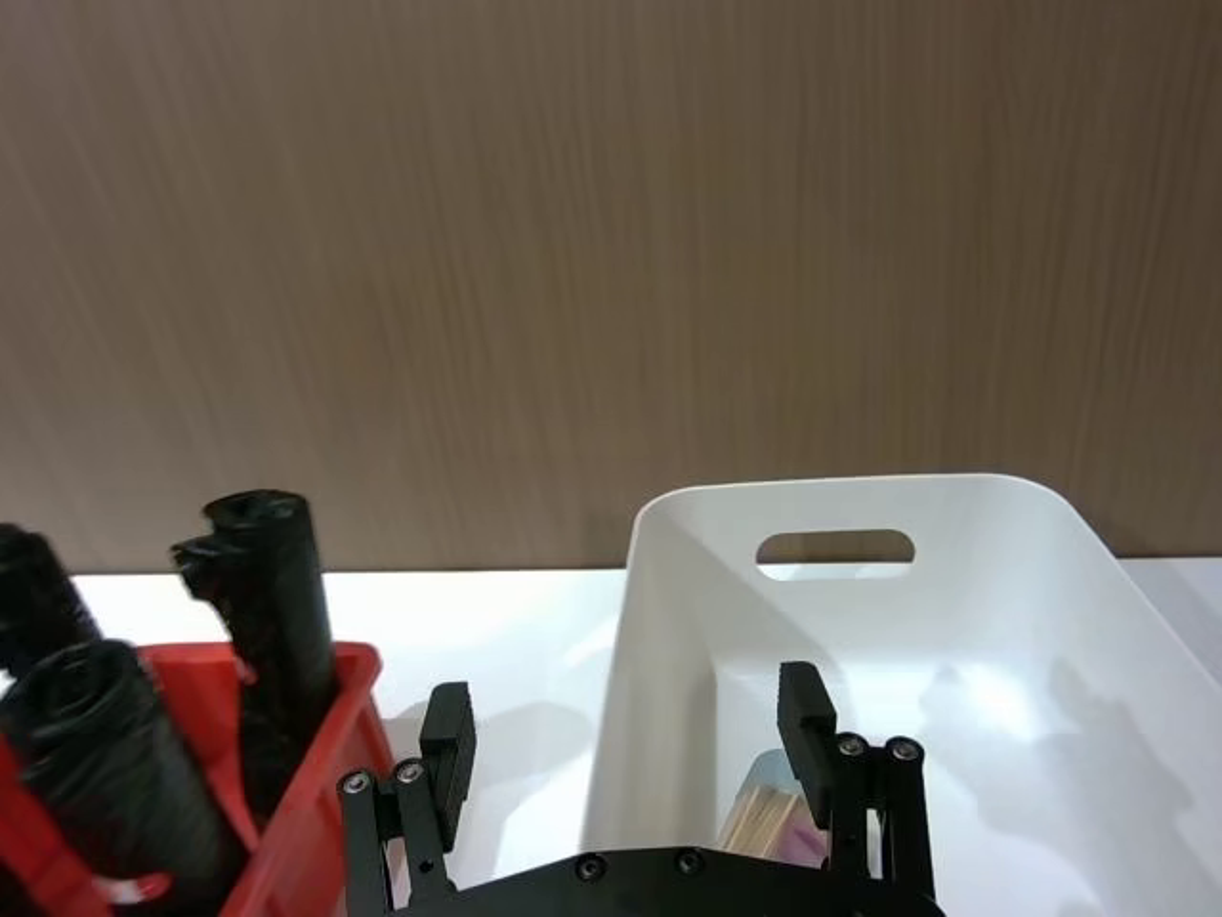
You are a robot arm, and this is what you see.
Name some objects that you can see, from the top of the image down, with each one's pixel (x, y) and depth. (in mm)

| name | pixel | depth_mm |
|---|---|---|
| black plastic bag roll | [258, 566] | 307 |
| black plastic bag roll | [92, 736] | 218 |
| white plastic bin | [1072, 742] | 321 |
| red plastic basket | [296, 866] | 295 |

